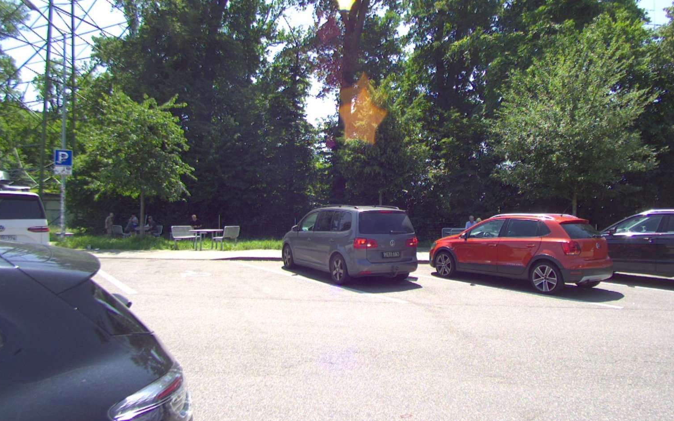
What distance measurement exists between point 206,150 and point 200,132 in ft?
3.49

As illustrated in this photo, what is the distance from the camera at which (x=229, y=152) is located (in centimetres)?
2660

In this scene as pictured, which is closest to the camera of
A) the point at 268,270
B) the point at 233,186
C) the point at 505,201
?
the point at 268,270

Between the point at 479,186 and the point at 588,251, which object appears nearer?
the point at 588,251

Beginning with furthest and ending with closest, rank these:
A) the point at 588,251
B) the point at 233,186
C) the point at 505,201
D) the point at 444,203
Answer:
the point at 233,186 → the point at 444,203 → the point at 505,201 → the point at 588,251

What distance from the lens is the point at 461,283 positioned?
9.18 m

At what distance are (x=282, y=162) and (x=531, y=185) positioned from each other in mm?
17312

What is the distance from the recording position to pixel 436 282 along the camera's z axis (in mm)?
9373

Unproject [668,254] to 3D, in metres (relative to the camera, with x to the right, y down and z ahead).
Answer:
(6.84, 0.88, 9.22)

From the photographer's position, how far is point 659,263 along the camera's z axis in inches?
367

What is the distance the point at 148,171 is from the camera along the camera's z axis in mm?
18225

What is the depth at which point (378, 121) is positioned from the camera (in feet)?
62.5

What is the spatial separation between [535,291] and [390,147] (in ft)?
34.0

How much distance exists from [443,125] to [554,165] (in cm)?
1354

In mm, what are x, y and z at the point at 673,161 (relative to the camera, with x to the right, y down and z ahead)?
(15218, -2123, 20236)

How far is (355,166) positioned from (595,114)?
943cm

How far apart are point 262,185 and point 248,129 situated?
16.1ft

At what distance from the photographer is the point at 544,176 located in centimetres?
1778

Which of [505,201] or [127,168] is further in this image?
[505,201]

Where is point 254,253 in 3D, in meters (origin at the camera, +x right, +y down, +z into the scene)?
(-2.64, 1.32, 14.15)

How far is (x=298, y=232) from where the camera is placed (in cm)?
1100

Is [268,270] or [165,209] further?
[165,209]

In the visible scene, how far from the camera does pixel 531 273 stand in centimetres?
859
